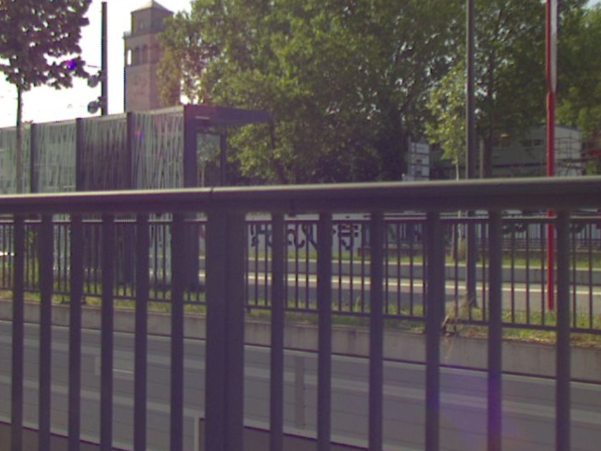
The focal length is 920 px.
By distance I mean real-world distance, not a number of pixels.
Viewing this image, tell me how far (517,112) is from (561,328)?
51.5 m

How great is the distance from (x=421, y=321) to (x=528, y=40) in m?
48.3

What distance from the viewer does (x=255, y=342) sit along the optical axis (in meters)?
9.16

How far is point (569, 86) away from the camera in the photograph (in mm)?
59863

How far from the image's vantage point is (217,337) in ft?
31.0

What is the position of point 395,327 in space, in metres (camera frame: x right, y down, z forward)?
(0.88, 0.94, 8.89)

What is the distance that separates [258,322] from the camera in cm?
930

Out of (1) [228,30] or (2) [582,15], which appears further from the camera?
(2) [582,15]

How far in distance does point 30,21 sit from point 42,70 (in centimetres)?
71

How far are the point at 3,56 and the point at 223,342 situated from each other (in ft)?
22.2

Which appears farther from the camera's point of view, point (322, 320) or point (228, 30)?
point (228, 30)

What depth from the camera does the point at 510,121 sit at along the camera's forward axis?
56855 mm

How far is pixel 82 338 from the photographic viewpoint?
10.5 m

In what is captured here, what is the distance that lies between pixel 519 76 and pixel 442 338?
5736 centimetres

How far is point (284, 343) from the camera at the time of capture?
354 inches

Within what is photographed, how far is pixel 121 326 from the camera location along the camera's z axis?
10.3 meters

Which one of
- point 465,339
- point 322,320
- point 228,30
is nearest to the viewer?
point 465,339

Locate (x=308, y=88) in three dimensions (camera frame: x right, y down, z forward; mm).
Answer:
(315, -6467, 44672)

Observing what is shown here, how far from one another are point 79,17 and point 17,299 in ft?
13.9

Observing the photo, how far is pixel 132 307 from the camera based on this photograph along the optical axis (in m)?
10.9

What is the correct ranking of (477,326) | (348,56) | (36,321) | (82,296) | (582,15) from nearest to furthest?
(477,326)
(36,321)
(82,296)
(348,56)
(582,15)

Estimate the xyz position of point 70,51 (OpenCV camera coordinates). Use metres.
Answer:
(-3.47, -2.55, 13.49)

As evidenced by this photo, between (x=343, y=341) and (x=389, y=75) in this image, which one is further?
(x=389, y=75)
